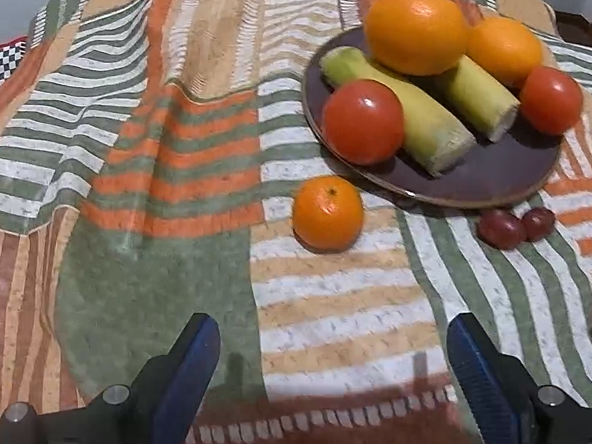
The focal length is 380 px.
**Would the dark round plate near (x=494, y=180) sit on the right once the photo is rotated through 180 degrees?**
no

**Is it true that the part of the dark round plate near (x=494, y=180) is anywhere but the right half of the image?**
no

